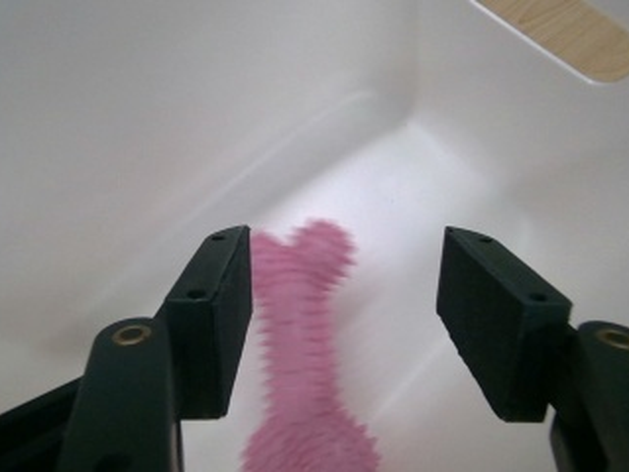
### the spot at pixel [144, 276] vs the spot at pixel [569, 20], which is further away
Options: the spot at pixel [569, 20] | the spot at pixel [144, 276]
the spot at pixel [144, 276]

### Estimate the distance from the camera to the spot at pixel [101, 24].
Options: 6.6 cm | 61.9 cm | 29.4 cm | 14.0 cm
14.0 cm

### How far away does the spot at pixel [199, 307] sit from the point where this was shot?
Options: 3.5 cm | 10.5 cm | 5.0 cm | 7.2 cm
7.2 cm

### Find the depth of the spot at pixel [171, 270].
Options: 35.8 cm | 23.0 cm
23.0 cm

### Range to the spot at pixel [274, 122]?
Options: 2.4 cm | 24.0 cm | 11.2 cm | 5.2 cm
24.0 cm

